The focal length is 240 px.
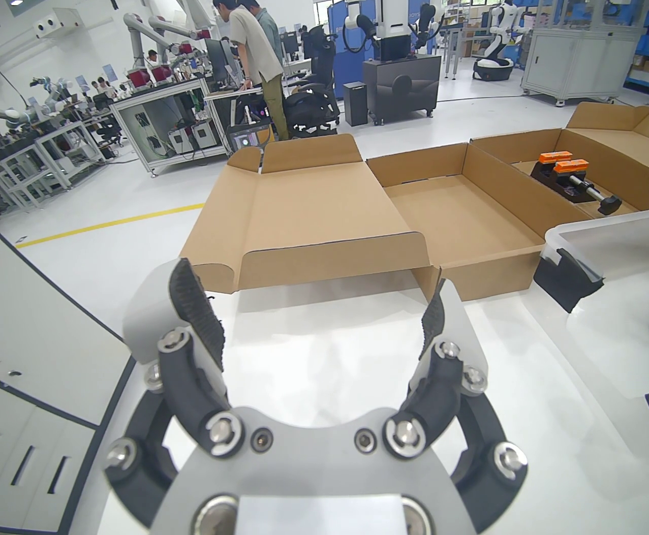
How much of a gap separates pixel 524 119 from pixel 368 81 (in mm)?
1915

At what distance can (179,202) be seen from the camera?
219.7 centimetres

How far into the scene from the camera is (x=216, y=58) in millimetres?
2198

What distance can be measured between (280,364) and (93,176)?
483.3cm

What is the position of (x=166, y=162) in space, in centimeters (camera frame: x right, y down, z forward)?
(-191.8, -127.8, 283.0)

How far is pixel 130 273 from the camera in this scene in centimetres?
154.9

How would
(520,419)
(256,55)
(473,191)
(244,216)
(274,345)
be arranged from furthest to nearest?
(256,55), (473,191), (244,216), (274,345), (520,419)

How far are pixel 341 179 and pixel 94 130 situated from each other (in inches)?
275.83

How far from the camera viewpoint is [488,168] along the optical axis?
0.45 m

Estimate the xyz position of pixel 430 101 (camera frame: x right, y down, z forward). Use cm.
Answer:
(131.0, -205.9, 297.3)

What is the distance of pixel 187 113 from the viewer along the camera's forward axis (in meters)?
3.01

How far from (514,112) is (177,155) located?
419.5 cm

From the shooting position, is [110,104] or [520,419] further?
[110,104]

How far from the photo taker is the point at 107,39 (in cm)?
523.3

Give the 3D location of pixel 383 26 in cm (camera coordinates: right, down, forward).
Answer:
(70.3, -284.2, 273.0)

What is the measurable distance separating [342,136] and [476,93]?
4667 millimetres

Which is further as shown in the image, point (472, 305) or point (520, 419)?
point (472, 305)

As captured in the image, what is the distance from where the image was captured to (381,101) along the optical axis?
2.93 m

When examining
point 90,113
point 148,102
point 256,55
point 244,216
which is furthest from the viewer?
point 90,113

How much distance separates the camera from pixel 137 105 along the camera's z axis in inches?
99.38

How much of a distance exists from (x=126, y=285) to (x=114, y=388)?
70.3cm

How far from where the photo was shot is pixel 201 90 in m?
2.54

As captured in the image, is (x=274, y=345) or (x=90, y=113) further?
(x=90, y=113)
